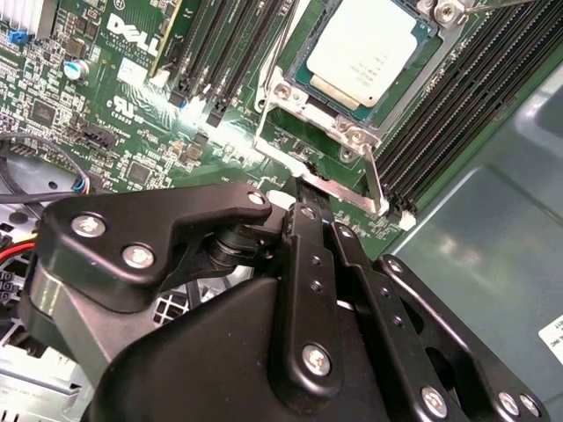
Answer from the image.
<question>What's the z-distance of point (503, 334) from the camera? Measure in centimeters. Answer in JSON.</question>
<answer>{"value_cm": 14.0}</answer>
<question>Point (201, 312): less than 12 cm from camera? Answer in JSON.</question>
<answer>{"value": true}</answer>
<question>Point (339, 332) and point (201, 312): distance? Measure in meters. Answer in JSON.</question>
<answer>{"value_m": 0.029}</answer>
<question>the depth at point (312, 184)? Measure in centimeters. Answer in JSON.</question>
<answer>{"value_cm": 15.4}</answer>
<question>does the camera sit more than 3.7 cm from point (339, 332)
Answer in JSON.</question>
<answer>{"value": true}</answer>
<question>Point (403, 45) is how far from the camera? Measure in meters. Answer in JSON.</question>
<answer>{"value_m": 0.165}</answer>
